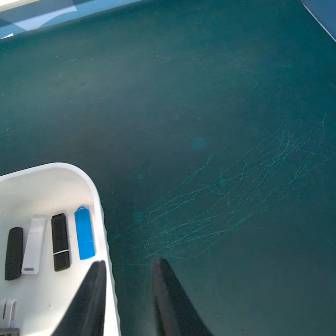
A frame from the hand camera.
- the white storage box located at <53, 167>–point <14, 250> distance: 110mm.
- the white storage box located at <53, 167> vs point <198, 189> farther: Point <198, 189>.
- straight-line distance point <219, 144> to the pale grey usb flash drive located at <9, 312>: 308mm.
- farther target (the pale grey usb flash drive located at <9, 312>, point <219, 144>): Point <219, 144>.
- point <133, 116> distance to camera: 303mm.
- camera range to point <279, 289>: 234mm.
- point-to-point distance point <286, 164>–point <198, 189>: 109mm.
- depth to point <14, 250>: 212mm.
